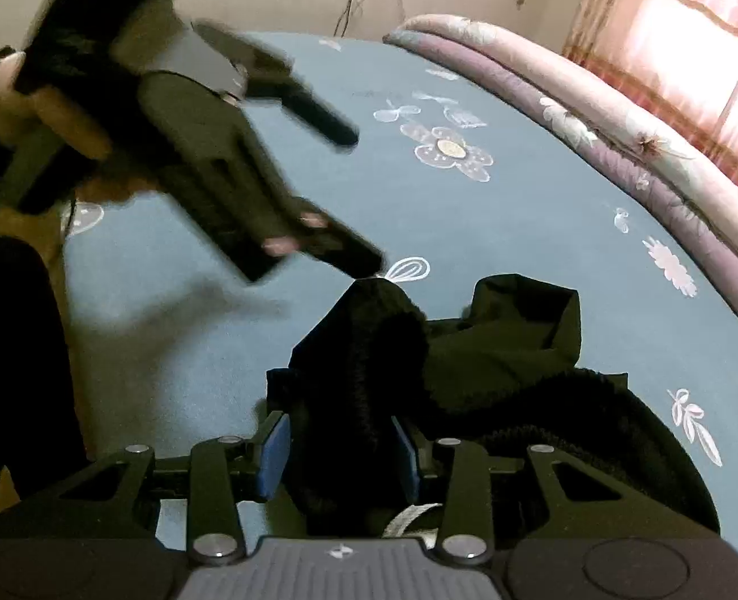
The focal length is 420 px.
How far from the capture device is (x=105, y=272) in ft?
1.012

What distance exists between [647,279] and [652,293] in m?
0.035

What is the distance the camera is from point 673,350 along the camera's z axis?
1.506ft

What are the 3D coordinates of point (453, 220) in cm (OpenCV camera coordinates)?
(10.1, -9.6, 49.3)

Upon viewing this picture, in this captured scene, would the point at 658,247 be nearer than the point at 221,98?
No

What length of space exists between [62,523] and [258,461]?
0.047 metres

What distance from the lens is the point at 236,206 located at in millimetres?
126

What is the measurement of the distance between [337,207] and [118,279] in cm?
23.5

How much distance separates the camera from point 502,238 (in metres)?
0.497

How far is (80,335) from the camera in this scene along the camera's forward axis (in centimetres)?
26.4

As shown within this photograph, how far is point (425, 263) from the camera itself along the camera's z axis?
1.372 ft

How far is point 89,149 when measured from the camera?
11.7 cm

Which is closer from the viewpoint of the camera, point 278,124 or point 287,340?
point 287,340

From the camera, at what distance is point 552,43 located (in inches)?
82.95

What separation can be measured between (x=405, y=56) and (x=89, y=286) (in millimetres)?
1139

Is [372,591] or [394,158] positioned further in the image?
[394,158]

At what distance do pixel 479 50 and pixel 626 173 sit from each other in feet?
1.877

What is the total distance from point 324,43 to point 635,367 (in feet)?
3.436

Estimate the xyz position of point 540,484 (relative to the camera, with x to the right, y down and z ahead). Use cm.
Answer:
(3.3, 3.4, 7.0)

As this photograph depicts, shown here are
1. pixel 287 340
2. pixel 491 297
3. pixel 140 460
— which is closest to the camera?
pixel 140 460

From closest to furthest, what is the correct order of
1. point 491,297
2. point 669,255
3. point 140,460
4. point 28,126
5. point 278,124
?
point 140,460, point 28,126, point 491,297, point 278,124, point 669,255

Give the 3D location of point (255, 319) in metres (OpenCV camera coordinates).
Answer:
(-0.087, 0.015, 0.318)

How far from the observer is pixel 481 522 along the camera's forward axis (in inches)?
2.36
